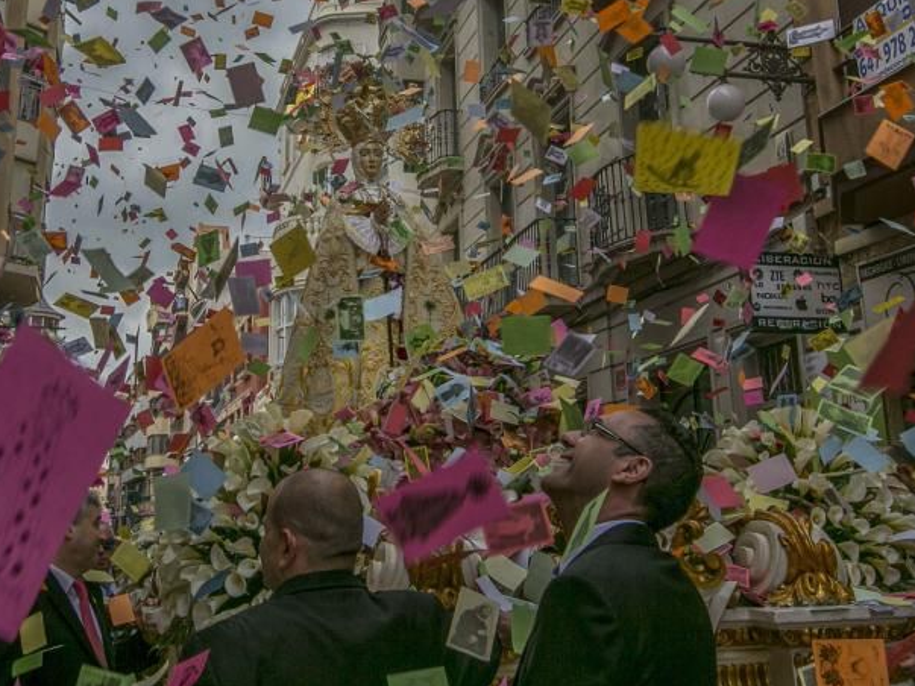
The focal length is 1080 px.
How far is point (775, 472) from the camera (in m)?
3.55
